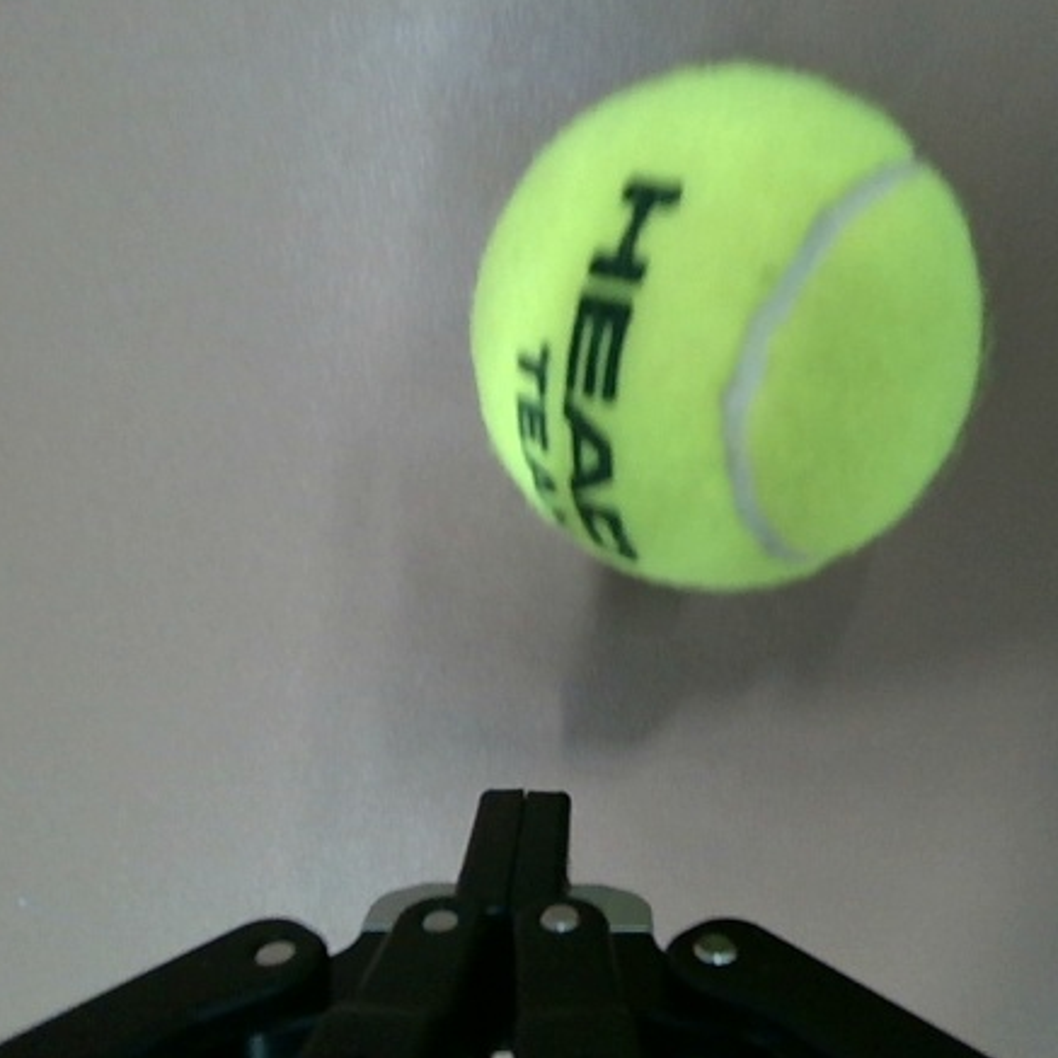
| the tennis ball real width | 7 cm. |
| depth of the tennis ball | 11 cm. |
